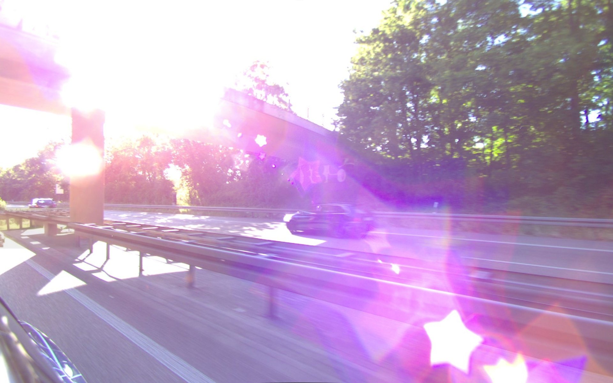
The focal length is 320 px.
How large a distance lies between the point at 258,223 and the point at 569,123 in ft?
55.1

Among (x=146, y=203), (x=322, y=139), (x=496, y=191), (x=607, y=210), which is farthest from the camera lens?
(x=146, y=203)

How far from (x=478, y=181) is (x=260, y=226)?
46.7 feet

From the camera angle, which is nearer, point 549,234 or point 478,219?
point 549,234

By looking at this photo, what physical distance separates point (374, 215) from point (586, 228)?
8343 mm

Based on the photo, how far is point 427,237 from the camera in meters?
12.7

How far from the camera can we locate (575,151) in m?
17.5

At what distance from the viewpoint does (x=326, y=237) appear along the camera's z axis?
13.4 m

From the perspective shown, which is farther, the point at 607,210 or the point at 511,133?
the point at 511,133

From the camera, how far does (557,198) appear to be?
15.6 meters

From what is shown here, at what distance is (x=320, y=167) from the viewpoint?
31505 mm

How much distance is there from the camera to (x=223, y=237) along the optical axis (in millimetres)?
13948

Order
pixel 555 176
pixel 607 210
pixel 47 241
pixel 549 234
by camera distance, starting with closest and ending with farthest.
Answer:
pixel 47 241 → pixel 549 234 → pixel 607 210 → pixel 555 176

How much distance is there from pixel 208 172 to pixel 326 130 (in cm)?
1883

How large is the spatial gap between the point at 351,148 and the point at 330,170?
366 inches

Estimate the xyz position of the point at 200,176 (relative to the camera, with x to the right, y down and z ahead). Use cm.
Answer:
(-1151, -149, 3636)

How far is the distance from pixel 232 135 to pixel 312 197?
41.2 feet

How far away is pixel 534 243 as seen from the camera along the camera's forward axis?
10.9 m

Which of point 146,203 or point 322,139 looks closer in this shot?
point 322,139

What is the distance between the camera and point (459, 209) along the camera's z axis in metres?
18.7

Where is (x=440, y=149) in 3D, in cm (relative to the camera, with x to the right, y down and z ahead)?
(799, -229, 1829)

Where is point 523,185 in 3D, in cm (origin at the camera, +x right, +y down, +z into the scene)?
(1285, -28, 1847)

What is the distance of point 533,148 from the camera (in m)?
16.6
